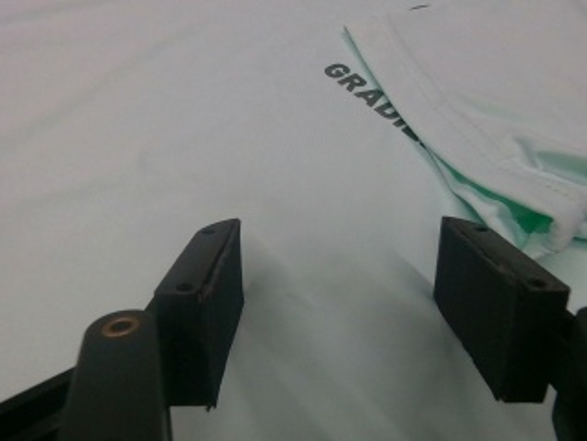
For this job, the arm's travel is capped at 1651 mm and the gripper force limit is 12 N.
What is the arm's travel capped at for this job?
The arm's travel is capped at 1651 mm.
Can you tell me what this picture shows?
Two black gripper fingers are open above a pale cloth surface with dark printed letters, partly covered by a folded piece of light mint fabric.
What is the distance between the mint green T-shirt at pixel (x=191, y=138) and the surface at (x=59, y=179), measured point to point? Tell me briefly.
Roughly 4.5 centimetres in a straight line.
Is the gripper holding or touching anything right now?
It isn't holding anything.
